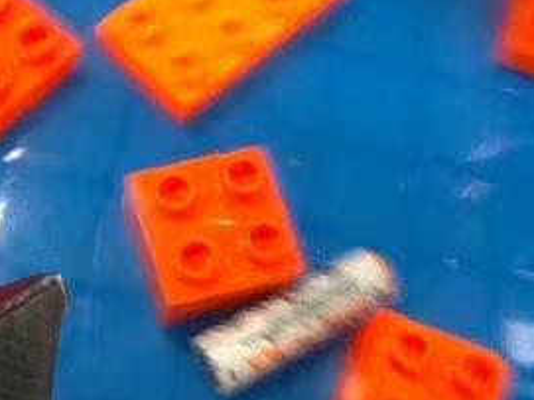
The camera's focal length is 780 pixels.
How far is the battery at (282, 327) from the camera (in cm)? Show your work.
Actual span ~ 4.5 cm
Edge pixels: (210, 367), (392, 268)
Span in pixels = sqrt((392 - 210)**2 + (367 - 268)**2) = 207 px
Distance from the camera = focal length * actual span / span in pixels = 780 * 4.5 / 207 = 17.0 cm
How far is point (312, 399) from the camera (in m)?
0.167
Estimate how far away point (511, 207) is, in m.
0.191
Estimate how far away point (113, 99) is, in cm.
18.8
